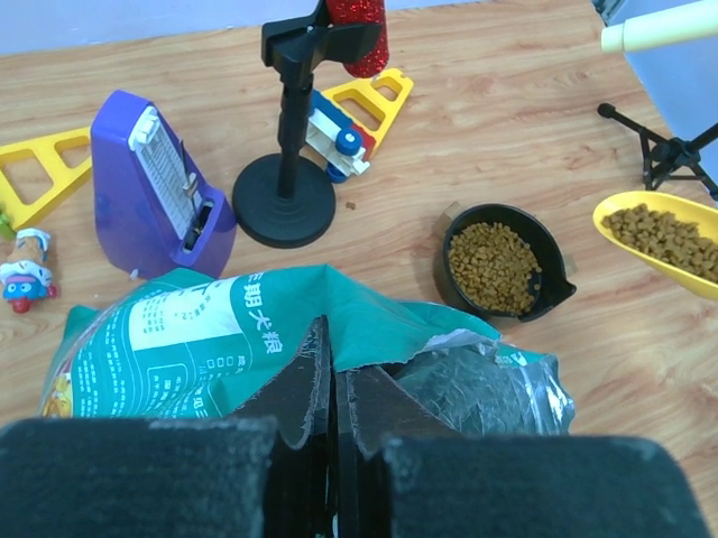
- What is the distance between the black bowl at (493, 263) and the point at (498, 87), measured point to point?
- about 279 millimetres
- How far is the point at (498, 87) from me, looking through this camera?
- about 643 millimetres
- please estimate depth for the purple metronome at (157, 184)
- about 345 millimetres
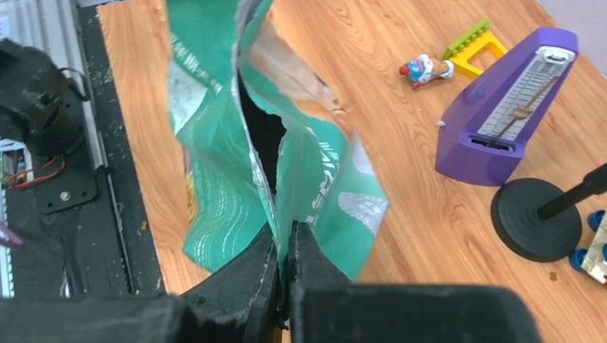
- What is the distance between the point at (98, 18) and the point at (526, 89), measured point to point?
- about 633 millimetres
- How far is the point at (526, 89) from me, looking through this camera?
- about 398 millimetres
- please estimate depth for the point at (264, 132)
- about 156 millimetres
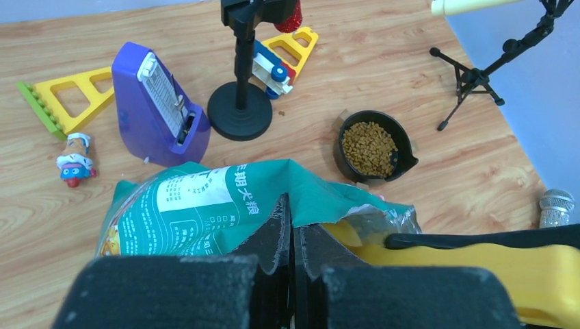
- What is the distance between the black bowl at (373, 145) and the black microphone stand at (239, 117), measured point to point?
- about 227 millimetres
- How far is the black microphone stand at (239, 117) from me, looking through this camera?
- about 490 millimetres
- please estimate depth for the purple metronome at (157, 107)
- about 337 millimetres
